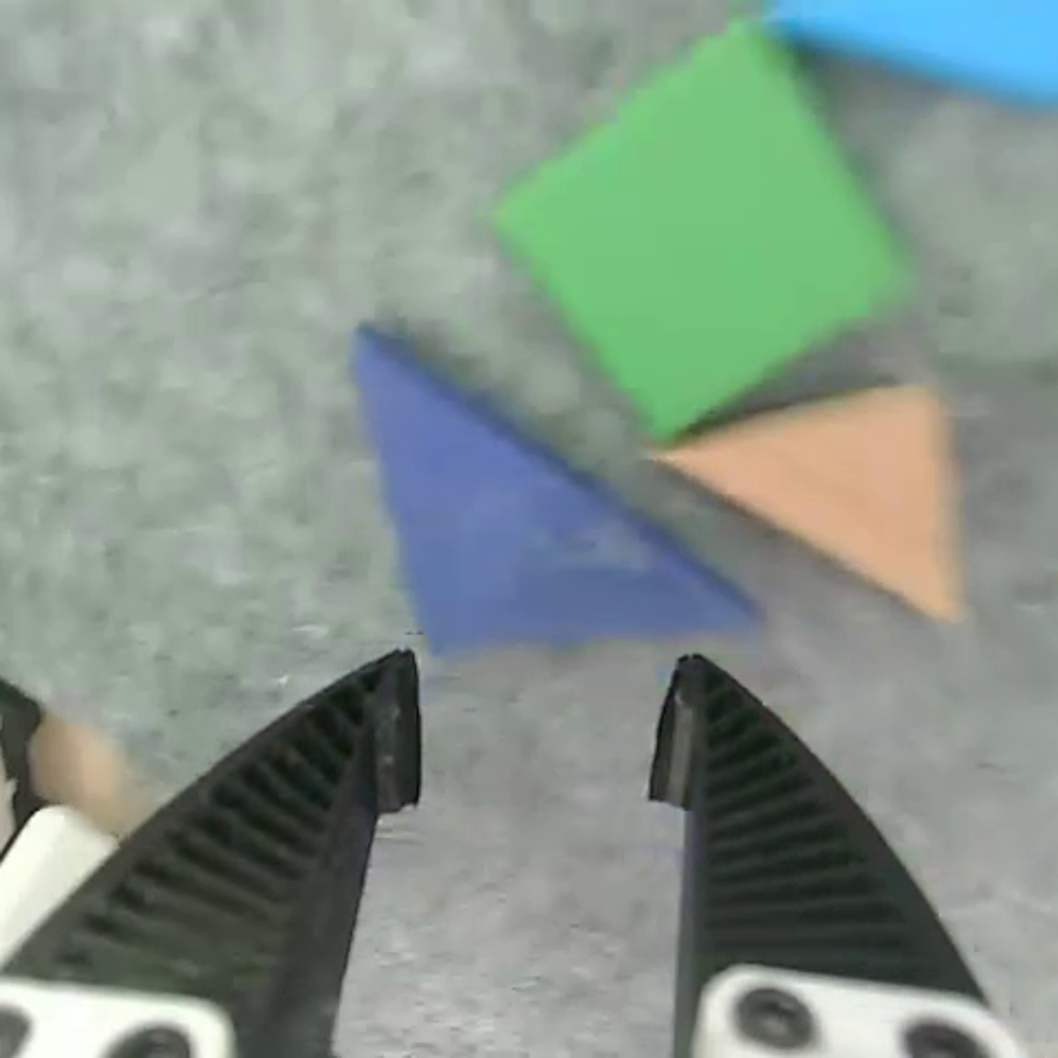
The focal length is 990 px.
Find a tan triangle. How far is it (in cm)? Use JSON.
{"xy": [845, 488], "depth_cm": 13.3}
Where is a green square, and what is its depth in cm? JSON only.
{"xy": [702, 221], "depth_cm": 11.8}
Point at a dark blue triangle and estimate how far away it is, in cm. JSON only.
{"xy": [514, 532], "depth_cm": 14.2}
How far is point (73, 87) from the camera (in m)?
0.123
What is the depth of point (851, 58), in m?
0.115
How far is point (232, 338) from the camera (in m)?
0.136
